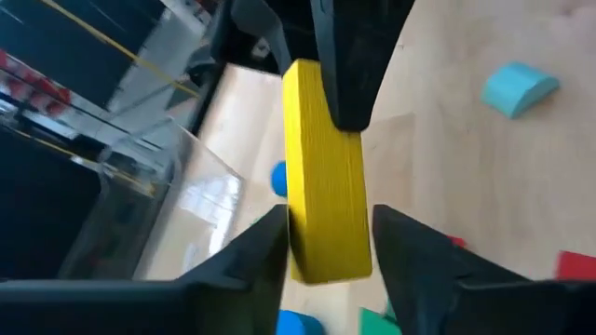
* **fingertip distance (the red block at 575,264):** 14.0 centimetres.
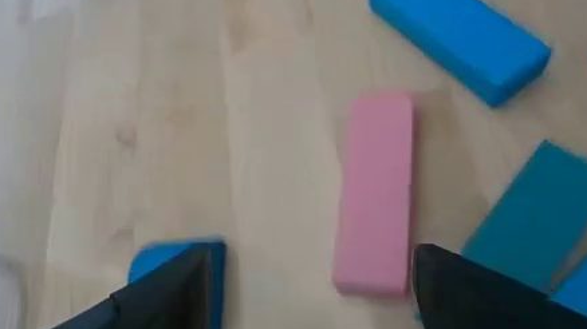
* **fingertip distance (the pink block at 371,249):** 4.1 centimetres.
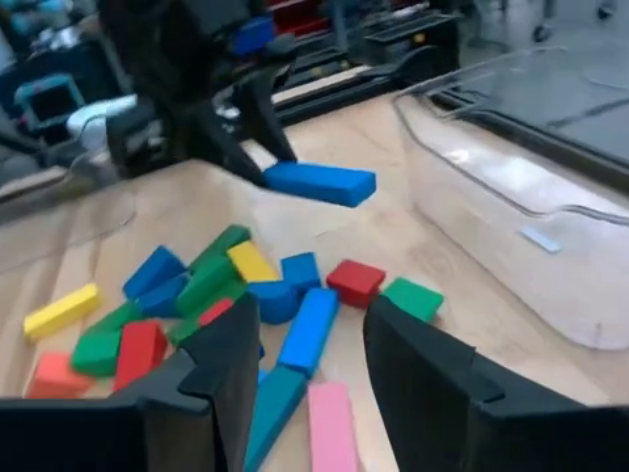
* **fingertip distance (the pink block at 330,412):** 17.0 centimetres.
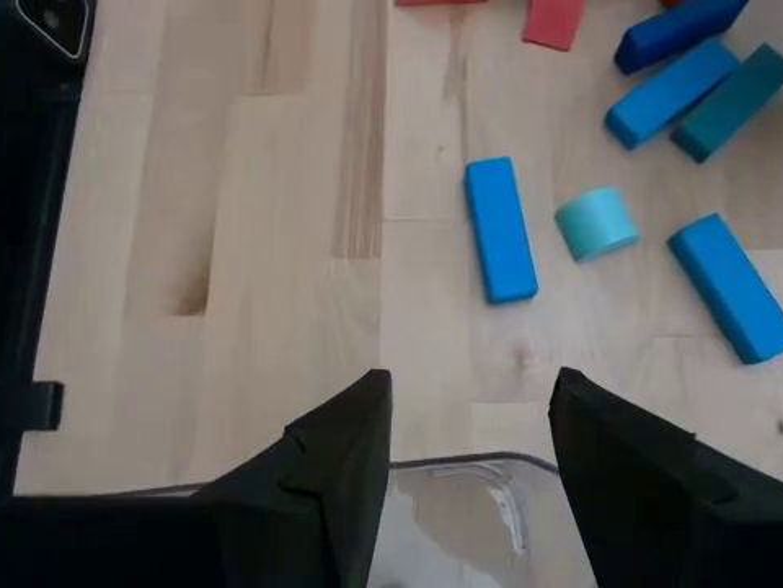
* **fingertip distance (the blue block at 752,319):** 20.8 centimetres.
